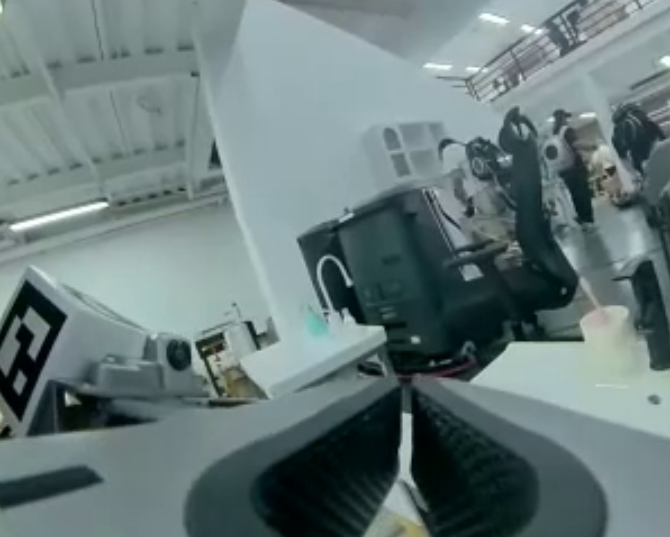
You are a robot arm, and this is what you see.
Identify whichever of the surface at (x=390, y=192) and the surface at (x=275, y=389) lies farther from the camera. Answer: surface at (x=390, y=192)
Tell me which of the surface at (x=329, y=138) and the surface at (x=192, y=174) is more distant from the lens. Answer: surface at (x=192, y=174)
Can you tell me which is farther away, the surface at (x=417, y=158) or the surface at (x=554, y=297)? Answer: surface at (x=417, y=158)
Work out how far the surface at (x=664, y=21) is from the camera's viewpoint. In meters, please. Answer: 2.42
